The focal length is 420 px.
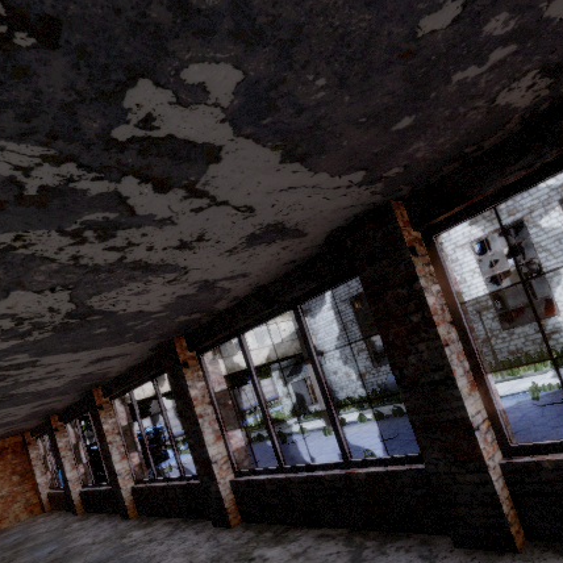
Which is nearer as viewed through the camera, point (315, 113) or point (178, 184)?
point (315, 113)

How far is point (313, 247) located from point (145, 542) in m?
6.31

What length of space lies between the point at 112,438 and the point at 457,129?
9.99 metres

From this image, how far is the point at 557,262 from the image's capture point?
19.7 m

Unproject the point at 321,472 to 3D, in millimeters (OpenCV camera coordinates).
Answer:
(517, 2462, 5093)

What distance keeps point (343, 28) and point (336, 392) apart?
30.5 m

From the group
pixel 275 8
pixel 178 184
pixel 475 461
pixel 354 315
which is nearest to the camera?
pixel 275 8

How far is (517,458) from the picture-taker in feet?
11.1

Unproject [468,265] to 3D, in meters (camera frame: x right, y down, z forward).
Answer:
(10.31, -0.79, 22.81)

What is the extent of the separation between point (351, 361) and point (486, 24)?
93.1ft

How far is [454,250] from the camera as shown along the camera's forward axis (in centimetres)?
2336

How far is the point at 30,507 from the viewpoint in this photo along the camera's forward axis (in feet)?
52.4

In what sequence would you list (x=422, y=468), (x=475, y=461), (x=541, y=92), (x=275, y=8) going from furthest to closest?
(x=422, y=468) > (x=475, y=461) > (x=541, y=92) > (x=275, y=8)

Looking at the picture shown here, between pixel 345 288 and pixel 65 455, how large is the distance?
20.3 meters

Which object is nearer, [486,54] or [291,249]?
[486,54]

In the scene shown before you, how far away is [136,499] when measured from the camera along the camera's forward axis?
9.51 m

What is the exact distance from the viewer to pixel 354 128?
2466 mm

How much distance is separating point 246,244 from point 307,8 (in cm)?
226

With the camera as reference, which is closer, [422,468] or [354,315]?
[422,468]

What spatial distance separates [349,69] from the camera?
1976 millimetres

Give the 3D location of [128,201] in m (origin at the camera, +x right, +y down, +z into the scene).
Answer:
(-0.84, -0.42, 2.46)

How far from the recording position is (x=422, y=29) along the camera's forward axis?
1.88 metres

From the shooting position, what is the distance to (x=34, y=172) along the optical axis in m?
1.98
